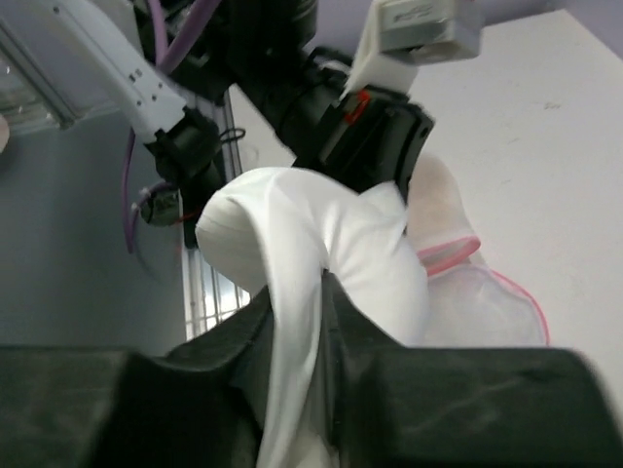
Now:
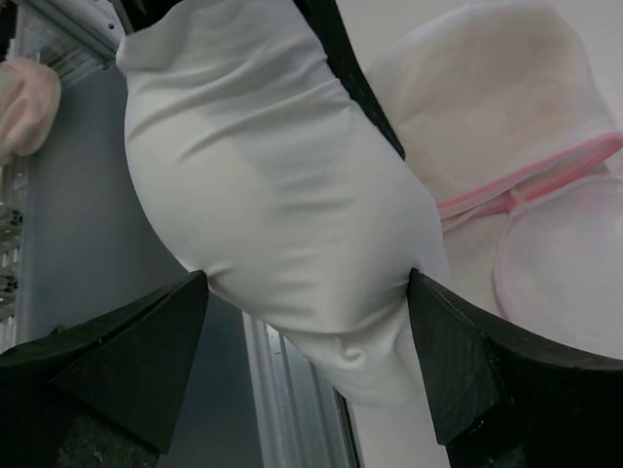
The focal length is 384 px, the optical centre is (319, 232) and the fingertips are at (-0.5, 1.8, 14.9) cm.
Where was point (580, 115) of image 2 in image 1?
[456, 224]
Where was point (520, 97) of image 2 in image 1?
[421, 207]
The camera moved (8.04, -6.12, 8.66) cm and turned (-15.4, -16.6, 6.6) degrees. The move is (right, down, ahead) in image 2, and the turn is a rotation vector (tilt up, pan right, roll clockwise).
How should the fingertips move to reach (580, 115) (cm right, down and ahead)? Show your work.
Same point in image 1: (456, 224)
Lens distortion: small
Corrected for the turn = (456, 224) rotated by (15.4, 16.6, -6.6) degrees = (604, 79)
Parallax in y = 79 − 115 = -36 px
Pixels from centre = 79 − 232 = -153 px
Depth = (focal length × move down − pixels from centre × move ahead) ÷ parallax = (384 × (-6.12) − (-153) × 8.66) ÷ (-36) = (-2350.08 − (-1324.98)) ÷ (-36) = -1025.1 ÷ (-36) = 28.5 cm
Right of the camera ≈ 19.7 cm
Down from the camera ≈ -8.8 cm
From the fingertips = (right, down, depth) − fingertips = (19.7, -8.8, 28.5) − (-0.5, 1.8, 14.9) = (20.2, -10.6, 13.6) cm
Between the fingers? no
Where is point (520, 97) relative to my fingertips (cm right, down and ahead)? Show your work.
Same point in image 1: (421, 207)
Lens distortion: small
Corrected for the turn = (421, 207) rotated by (15.4, 16.6, -6.6) degrees = (555, 65)
Parallax in x = 555 − 520 = 35 px
Pixels from centre = 555 − 319 = 236 px
Depth = (focal length × move right − pixels from centre × move ahead) ÷ parallax = (384 × 8.04 − 236 × 8.66) ÷ 35 = (3087.36 − 2043.76) ÷ 35 = 1043.6 ÷ 35 = 29.8 cm
Right of the camera ≈ 15.8 cm
Down from the camera ≈ -10.5 cm
From the fingertips = (right, down, depth) − fingertips = (15.8, -10.5, 29.8) − (-0.5, 1.8, 14.9) = (16.3, -12.3, 14.9) cm
Between the fingers? no
